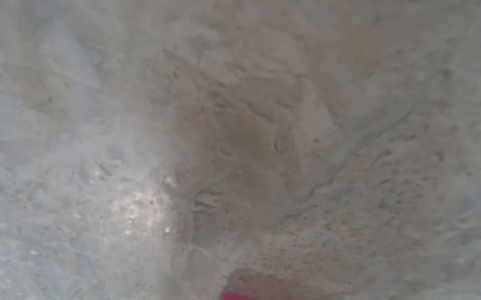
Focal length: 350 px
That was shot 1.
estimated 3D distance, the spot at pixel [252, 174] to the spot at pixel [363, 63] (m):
0.033
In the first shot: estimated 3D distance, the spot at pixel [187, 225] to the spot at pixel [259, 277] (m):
0.025
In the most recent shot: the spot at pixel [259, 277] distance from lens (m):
0.095
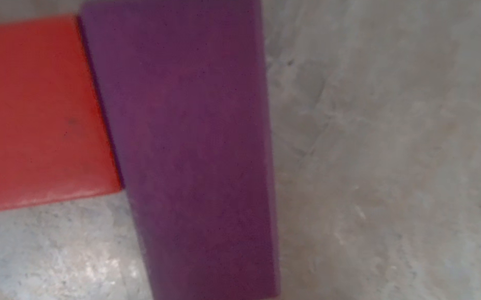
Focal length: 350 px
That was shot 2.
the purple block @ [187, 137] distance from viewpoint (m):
0.065
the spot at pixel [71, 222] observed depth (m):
0.086
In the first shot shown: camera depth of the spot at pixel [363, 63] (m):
0.073
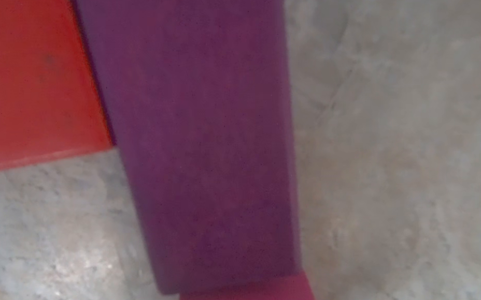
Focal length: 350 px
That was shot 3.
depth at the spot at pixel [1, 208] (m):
0.075
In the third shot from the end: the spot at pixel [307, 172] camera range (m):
0.082
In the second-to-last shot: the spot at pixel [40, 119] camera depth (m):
0.063
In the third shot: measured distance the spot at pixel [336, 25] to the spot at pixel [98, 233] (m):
0.065
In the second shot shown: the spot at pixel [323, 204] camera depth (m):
0.088
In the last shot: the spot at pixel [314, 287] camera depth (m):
0.087
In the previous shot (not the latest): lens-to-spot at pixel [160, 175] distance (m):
0.067
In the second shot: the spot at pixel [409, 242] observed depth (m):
0.093
